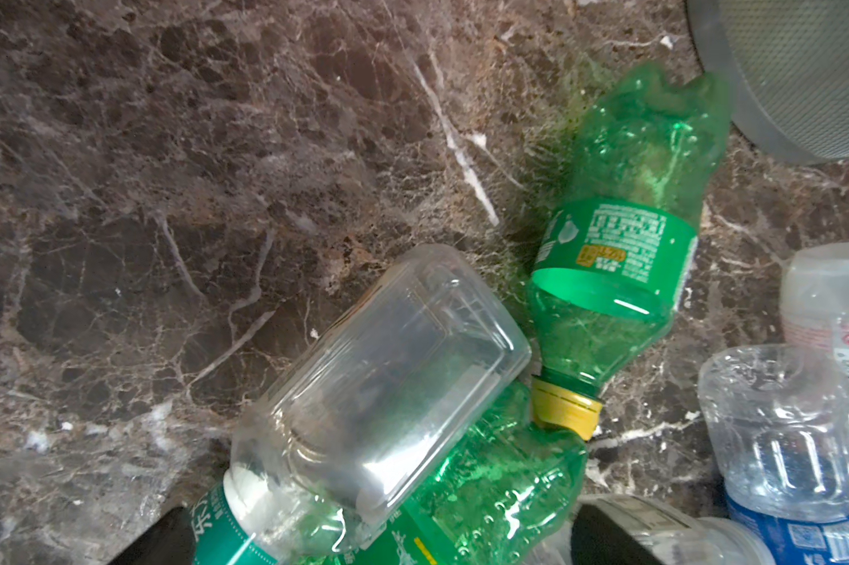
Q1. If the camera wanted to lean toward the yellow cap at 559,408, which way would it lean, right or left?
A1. Right.

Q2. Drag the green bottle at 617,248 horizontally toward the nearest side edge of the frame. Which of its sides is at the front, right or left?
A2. Right.

